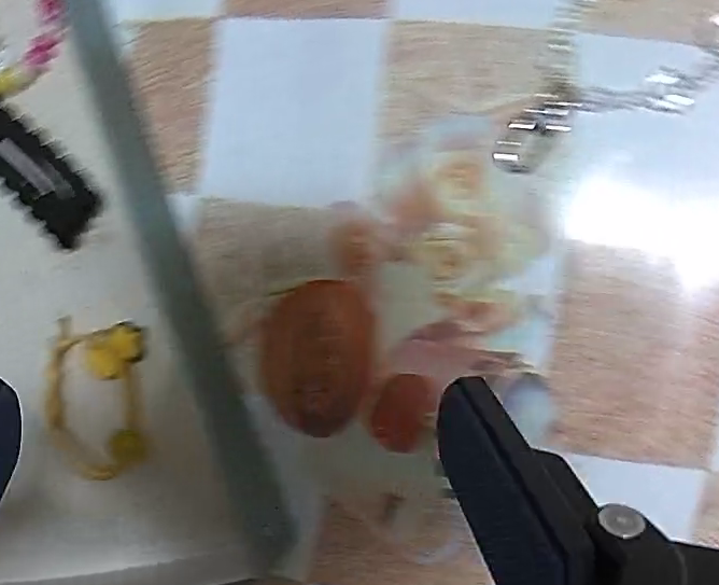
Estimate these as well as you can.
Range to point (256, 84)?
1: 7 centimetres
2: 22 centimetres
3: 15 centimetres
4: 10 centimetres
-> 2
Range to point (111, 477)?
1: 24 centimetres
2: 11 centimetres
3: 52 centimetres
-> 1
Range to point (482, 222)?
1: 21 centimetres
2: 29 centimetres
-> 1
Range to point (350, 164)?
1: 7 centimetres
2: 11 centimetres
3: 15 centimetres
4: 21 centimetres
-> 4
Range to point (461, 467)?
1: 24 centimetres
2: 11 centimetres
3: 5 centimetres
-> 2
